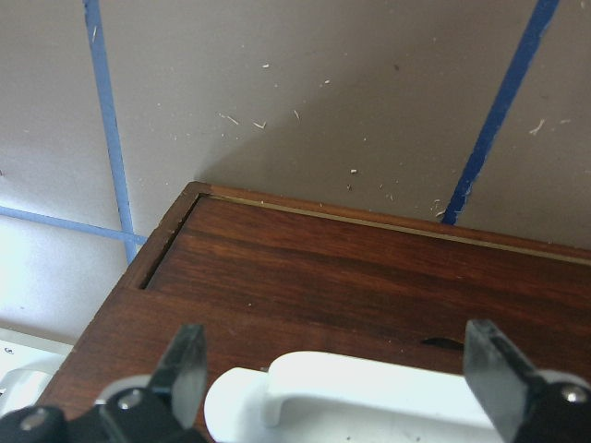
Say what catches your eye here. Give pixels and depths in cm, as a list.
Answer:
- handle (368, 393): 17.2 cm

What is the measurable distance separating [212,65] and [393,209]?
148 millimetres

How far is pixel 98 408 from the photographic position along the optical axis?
0.095 meters

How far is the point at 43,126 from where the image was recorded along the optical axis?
12.04 inches

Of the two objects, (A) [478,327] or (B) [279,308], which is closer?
(A) [478,327]

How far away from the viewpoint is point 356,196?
0.295 metres

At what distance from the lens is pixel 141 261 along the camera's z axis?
0.244 m

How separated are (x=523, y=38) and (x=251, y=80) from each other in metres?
0.148

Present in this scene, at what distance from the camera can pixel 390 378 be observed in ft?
0.579

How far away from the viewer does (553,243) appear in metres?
0.290

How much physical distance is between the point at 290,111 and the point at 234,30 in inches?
2.17

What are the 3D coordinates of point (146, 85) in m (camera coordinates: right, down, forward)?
(-0.099, -0.085, 0.272)

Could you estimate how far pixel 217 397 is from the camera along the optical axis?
17.7 centimetres

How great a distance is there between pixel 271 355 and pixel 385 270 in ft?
0.298

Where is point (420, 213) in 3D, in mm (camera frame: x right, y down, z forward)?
(80, -5, 294)

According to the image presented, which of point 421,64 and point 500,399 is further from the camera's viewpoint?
point 421,64

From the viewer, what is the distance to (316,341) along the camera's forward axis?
215 mm

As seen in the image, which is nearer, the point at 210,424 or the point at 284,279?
the point at 210,424
